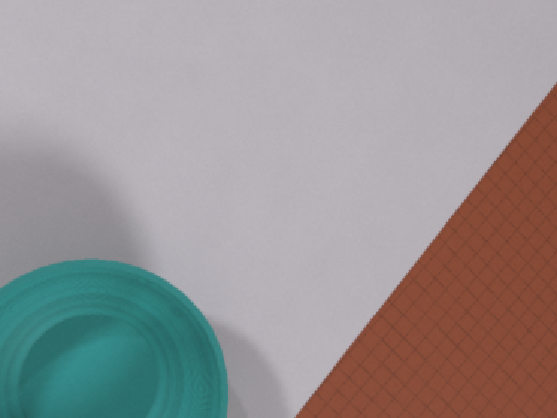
[request] At what distance from the camera does the bowl at (x=91, y=373) appear? A rough figure will do. Use a full sentence.
[reply] The bowl at (x=91, y=373) has a depth from the camera of 29 cm.
[request] what is distance of point (x=439, y=182) to the camera
A rough figure will do. Use a full sentence.
[reply] The distance between the camera and point (x=439, y=182) comes out to 34 cm.
[request] What's the camera's distance to point (x=206, y=367)? A rough figure will do. Use a full sentence.
[reply] As far as I can tell, point (x=206, y=367) is 28 cm from the camera.
[request] Which one is closer up, point (x=533, y=321) or point (x=55, y=94)? Use a full sentence.
[reply] In this photo, of point (x=533, y=321) and point (x=55, y=94), the one closer to the camera is point (x=55, y=94).
[request] What distance is point (x=538, y=90) from the camera at? A rough figure will do. Tell me briefly.
[reply] The z-distance from the camera to point (x=538, y=90) is 35 cm.
[request] How far is the bowl at (x=91, y=373) away from point (x=206, y=367)? A rough figure will do. Use a full sentence.
[reply] Point (x=206, y=367) lies at a distance from the bowl at (x=91, y=373) of about 5 cm.
